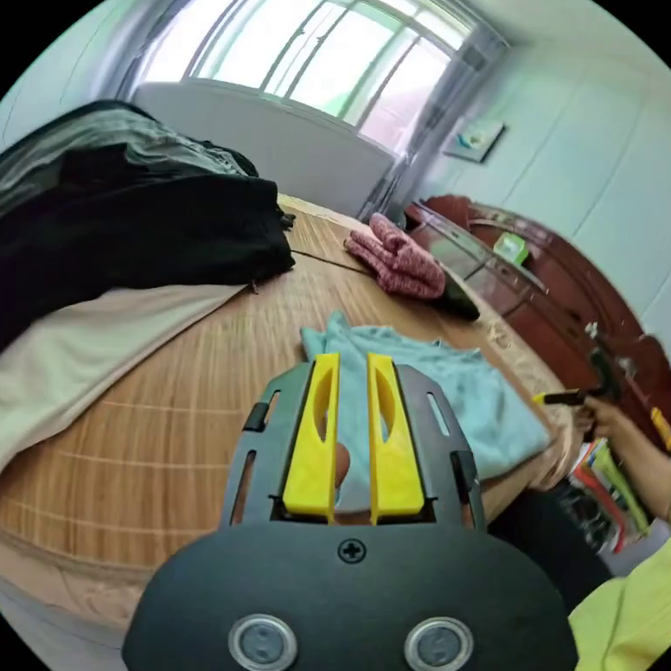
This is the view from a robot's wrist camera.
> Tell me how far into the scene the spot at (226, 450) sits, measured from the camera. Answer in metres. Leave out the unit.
0.26
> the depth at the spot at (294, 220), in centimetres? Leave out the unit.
112
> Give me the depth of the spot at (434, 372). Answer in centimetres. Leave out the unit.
53
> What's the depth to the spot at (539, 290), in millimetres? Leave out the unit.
1020
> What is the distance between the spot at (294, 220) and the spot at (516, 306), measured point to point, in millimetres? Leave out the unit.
1233
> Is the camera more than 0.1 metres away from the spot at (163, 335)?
yes
